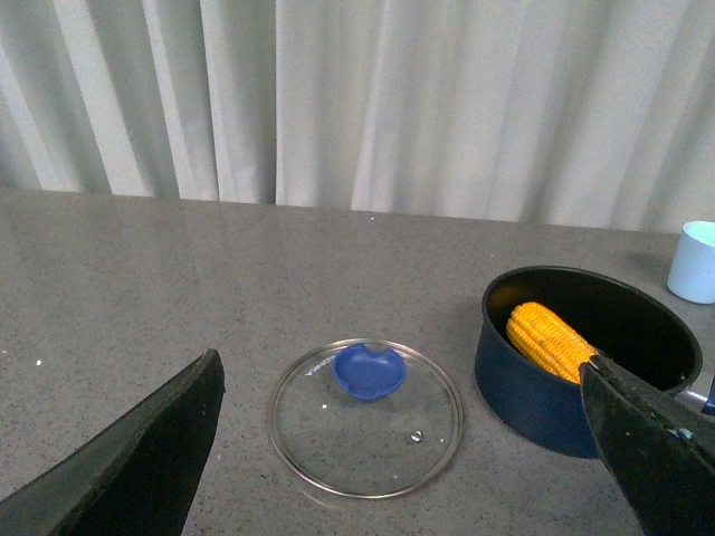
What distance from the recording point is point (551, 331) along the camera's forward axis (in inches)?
15.70

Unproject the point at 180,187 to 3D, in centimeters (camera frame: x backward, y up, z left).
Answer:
(-75.3, 14.8, 29.9)

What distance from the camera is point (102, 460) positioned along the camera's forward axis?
66 mm

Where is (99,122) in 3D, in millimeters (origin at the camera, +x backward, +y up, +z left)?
(-710, 245, 413)

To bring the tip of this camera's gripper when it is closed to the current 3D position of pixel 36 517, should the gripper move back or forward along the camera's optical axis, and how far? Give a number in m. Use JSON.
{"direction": "back", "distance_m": 0.045}

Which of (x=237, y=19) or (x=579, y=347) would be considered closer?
(x=579, y=347)

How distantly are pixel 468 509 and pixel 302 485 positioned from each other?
4.82 inches

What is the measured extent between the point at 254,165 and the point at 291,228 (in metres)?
0.122

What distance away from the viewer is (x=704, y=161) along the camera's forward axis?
64.8 centimetres

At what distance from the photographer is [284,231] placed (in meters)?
0.695

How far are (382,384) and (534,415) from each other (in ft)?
0.403

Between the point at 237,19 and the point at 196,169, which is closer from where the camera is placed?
the point at 237,19

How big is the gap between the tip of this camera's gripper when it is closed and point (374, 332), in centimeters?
38.6

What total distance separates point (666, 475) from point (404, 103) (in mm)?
645

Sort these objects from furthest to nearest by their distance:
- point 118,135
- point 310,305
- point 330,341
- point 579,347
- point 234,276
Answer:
point 118,135
point 234,276
point 310,305
point 330,341
point 579,347

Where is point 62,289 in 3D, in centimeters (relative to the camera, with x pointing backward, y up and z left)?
(-54.8, -1.9, 36.6)

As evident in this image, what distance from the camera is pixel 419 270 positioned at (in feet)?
1.951

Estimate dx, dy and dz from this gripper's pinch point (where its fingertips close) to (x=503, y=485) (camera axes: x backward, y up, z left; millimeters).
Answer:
(-234, -138, -102)

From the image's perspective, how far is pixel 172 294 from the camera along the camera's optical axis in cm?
54.1

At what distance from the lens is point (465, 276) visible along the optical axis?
1.919ft

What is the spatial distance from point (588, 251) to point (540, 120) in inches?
8.05

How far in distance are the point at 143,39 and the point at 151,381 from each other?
1.689 ft

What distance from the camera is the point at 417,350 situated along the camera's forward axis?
46.2cm

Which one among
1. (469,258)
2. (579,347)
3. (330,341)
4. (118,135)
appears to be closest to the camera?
(579,347)

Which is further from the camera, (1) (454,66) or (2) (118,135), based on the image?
(2) (118,135)

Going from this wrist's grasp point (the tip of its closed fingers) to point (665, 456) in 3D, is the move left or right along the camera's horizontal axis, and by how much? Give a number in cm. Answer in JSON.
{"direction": "right", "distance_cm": 4.4}

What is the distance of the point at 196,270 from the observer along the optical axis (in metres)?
0.588
